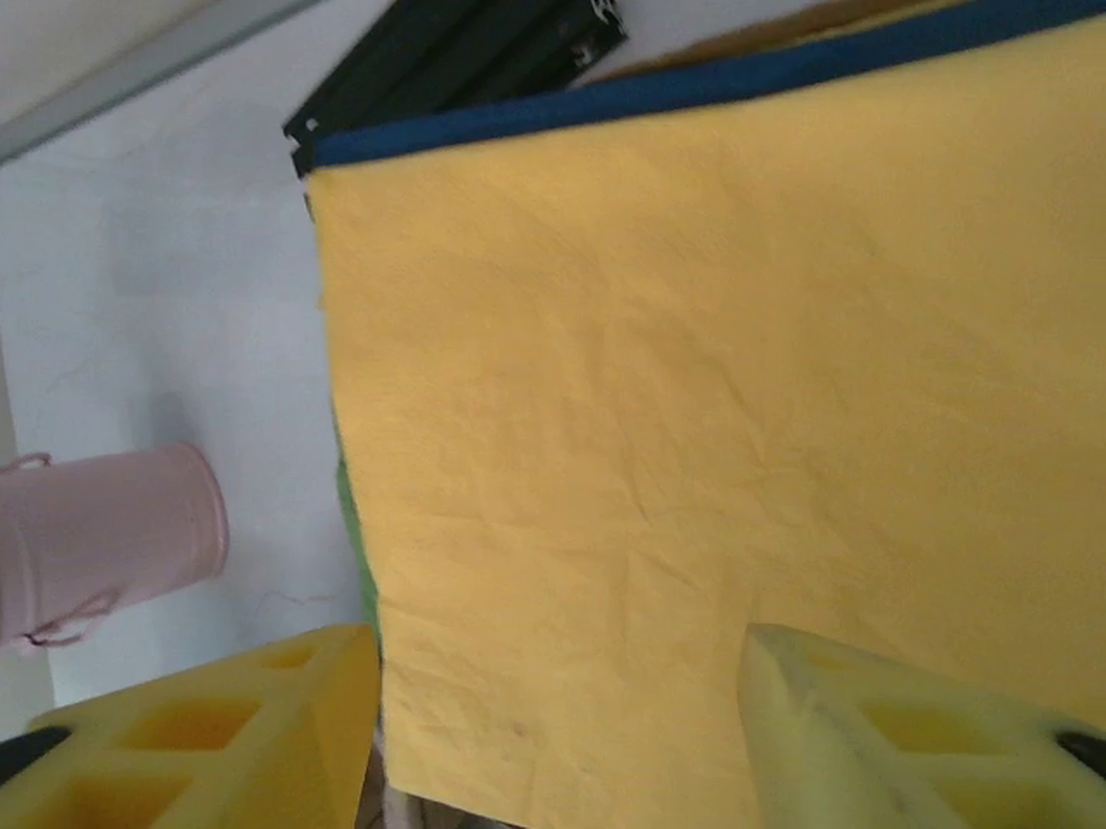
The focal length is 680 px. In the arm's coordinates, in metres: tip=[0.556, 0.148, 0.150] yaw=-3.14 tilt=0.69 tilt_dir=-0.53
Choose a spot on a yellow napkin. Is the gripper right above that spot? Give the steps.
Yellow napkin: pixel (688, 375)
Where the gripper would land: (749, 527)
Error right in the picture ~ -0.015 m
Error up in the picture ~ 0.034 m
Picture right, in the arm's axes = (cos(yaw), sin(yaw)) = (cos(-3.14), sin(-3.14)) = (-1.000, -0.002)
Picture up, in the arm's axes = (-sin(yaw), cos(yaw)) = (0.002, -1.000)
Move = error right * picture right + error up * picture up = -0.015 * (-1.000, -0.002) + 0.034 * (0.002, -1.000) = (0.015, -0.034) m
Goal = tip + move = (0.556, 0.148) + (0.015, -0.034) = (0.571, 0.114) m
Length of the move = sqrt(0.015**2 + (-0.034)**2) = 0.037 m
Lined up (within 0.02 m)? 0.037 >= 0.02, so no
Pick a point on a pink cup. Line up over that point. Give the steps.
Pink cup: pixel (106, 534)
Where the gripper would land: (749, 527)
Error right in the picture ~ -0.338 m
Error up in the picture ~ -0.065 m
Picture right, in the arm's axes = (cos(yaw), sin(yaw)) = (cos(-3.14), sin(-3.14)) = (-1.000, -0.002)
Picture up, in the arm's axes = (-sin(yaw), cos(yaw)) = (0.002, -1.000)
Move = error right * picture right + error up * picture up = -0.338 * (-1.000, -0.002) + (-0.065) * (0.002, -1.000) = (0.338, 0.066) m
Goal = tip + move = (0.556, 0.148) + (0.338, 0.066) = (0.894, 0.214) m
Length of the move = sqrt(0.338**2 + 0.066**2) = 0.344 m
Lined up before the move (within 0.02 m)? 0.344 >= 0.02, so no
